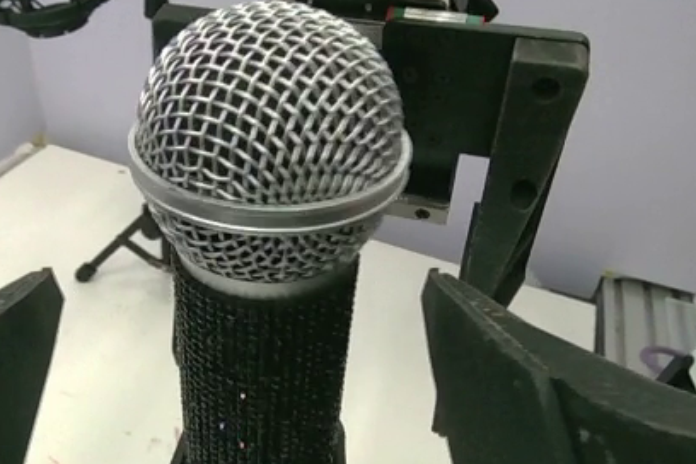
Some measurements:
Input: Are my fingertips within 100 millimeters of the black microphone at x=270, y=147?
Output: Yes
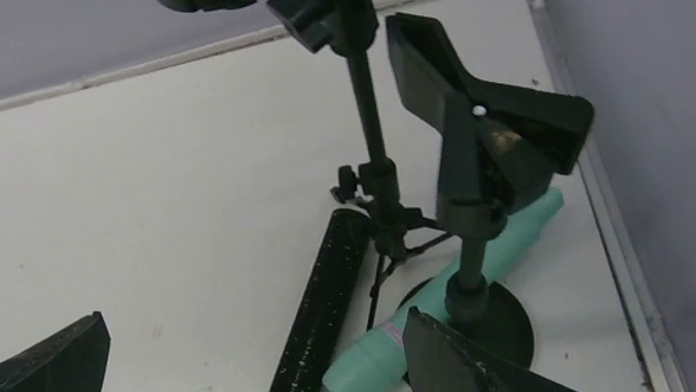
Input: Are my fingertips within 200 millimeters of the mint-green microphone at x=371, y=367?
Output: No
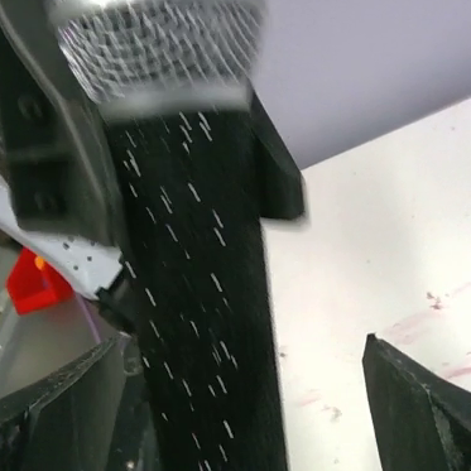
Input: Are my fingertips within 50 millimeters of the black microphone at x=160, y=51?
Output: No
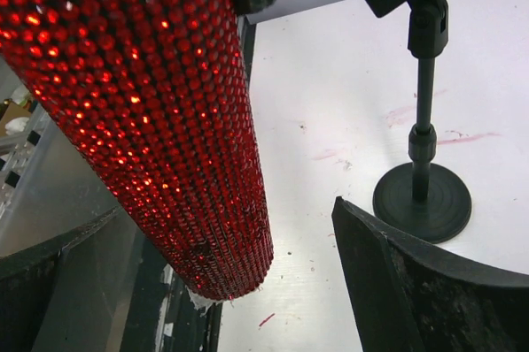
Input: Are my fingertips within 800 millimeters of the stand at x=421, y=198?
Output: Yes
